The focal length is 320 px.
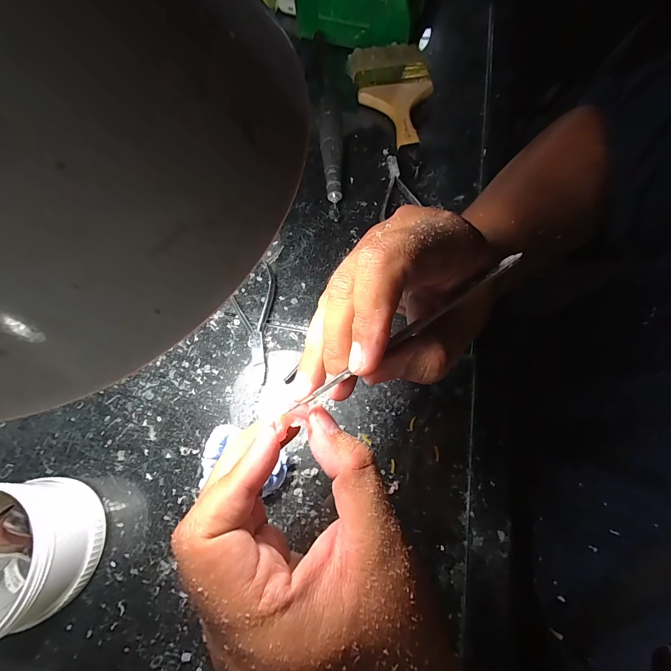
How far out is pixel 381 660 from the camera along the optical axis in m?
0.123

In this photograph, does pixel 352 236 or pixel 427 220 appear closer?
pixel 427 220

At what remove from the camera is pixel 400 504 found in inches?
10.15

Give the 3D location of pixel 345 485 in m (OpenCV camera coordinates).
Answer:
(0.005, 0.068, 0.145)

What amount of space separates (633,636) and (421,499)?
13.1cm

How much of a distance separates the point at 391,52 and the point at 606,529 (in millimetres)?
557

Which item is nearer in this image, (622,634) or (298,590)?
(298,590)

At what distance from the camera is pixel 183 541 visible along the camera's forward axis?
4.66 inches

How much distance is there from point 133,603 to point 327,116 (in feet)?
1.628

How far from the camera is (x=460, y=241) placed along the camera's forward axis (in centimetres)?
15.0

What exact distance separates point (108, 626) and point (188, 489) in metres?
0.098

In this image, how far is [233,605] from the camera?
11.2 cm

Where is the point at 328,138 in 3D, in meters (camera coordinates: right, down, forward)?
(-0.008, -0.224, 0.366)

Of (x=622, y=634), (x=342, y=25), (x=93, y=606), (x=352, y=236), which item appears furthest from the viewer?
(x=342, y=25)

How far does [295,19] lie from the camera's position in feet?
1.577

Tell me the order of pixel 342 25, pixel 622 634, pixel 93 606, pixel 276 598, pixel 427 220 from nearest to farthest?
pixel 276 598
pixel 427 220
pixel 622 634
pixel 93 606
pixel 342 25

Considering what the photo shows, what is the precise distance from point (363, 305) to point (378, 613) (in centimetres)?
12.4

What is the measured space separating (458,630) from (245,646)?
197 mm

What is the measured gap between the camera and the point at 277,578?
122mm

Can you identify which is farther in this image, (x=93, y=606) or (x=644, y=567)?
(x=93, y=606)

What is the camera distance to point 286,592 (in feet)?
0.393

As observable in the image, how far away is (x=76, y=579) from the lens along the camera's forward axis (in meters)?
0.229

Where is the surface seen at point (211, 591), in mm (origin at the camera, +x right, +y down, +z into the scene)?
(-43, 90, 112)
